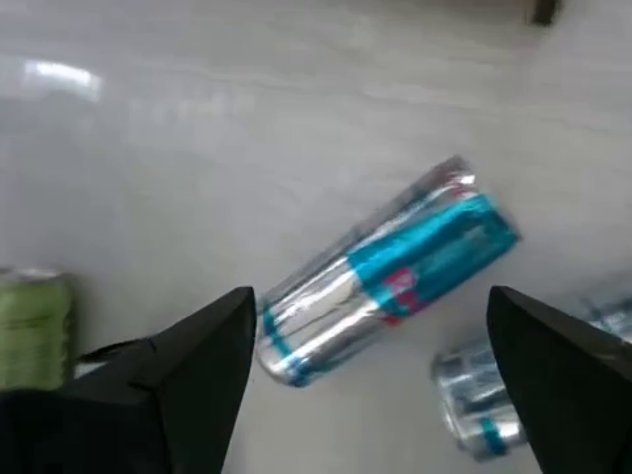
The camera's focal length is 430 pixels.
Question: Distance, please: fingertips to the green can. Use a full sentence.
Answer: The green can sits 9.8 inches from the gripper's fingertips.

